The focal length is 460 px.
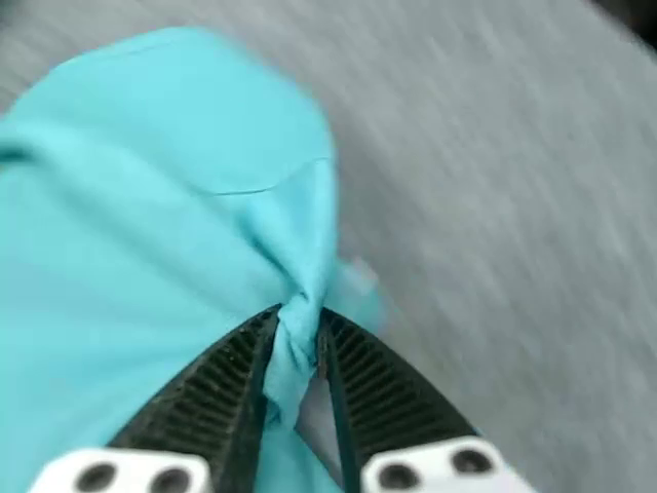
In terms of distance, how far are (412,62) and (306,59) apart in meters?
0.050

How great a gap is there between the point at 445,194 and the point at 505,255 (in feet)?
0.132

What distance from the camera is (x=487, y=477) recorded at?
7.4 cm

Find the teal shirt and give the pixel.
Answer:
(185, 185)

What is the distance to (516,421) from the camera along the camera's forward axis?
0.698ft

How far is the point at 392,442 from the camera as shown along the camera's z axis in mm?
83

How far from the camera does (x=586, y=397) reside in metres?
0.220

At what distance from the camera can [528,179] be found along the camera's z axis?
0.729 ft

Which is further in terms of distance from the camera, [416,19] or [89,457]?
[416,19]

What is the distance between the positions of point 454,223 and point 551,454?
115 mm

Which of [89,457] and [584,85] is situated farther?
[584,85]

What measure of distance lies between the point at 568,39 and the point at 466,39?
0.180ft

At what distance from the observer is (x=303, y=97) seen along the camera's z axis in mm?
199

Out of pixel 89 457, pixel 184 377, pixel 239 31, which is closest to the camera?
pixel 89 457

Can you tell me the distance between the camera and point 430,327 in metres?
0.210

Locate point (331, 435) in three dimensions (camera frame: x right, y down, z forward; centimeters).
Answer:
(0.3, 7.9, 18.9)

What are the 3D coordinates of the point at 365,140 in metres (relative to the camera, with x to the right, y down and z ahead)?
(0.019, -0.045, 0.209)

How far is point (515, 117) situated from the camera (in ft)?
0.735
